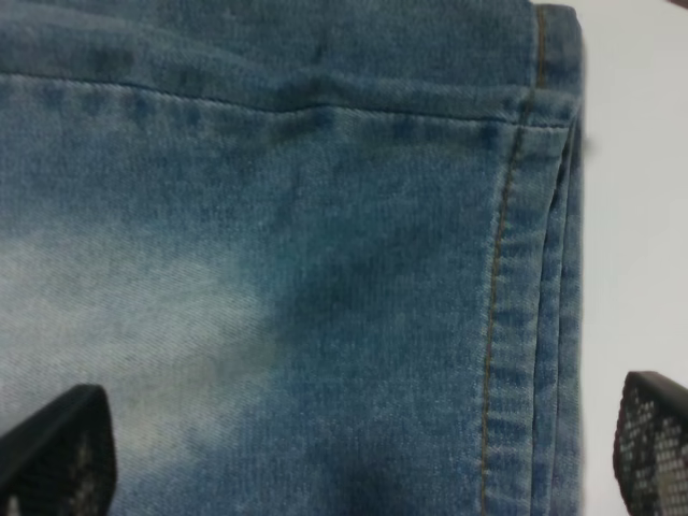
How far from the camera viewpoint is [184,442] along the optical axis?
0.23 m

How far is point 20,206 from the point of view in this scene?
0.23 metres

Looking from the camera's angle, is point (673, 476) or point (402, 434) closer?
point (673, 476)

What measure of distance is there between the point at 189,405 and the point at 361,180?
0.333 feet

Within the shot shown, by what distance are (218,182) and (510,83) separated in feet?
0.38

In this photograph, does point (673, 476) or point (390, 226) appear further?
point (390, 226)

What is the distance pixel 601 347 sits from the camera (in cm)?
24.7

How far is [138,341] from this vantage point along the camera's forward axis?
0.23m

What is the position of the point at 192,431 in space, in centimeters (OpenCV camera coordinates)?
(-5.3, 5.9, 22.7)

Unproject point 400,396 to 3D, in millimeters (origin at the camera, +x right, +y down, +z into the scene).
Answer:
(20, 50, 239)

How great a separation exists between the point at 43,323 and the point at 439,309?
0.457ft

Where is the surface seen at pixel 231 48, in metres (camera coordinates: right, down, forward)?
(-0.043, -0.079, 0.245)

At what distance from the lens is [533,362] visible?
0.24 metres

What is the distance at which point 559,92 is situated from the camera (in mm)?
251

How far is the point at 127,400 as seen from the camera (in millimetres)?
226

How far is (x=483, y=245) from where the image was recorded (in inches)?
9.65

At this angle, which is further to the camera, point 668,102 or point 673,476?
point 668,102

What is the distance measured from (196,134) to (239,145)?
15 mm

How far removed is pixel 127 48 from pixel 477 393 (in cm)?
17.3

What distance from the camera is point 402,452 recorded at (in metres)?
0.24
